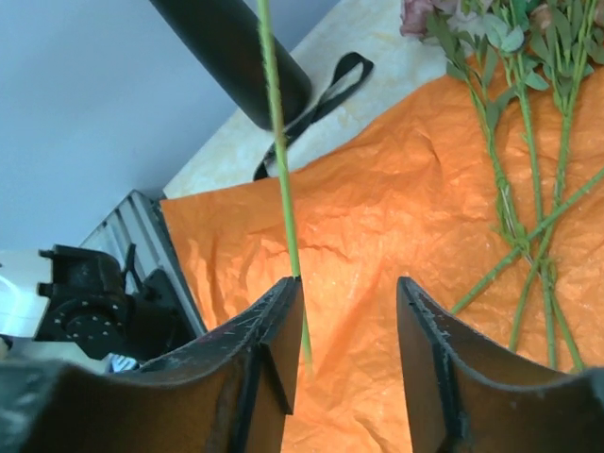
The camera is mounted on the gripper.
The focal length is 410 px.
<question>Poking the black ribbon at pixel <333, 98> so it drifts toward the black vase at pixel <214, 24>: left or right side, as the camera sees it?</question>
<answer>Right.</answer>
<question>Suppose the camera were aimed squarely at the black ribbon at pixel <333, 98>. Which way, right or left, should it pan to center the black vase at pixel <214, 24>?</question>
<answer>Left.</answer>
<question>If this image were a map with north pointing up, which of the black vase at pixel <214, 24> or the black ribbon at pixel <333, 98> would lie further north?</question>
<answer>The black vase.</answer>
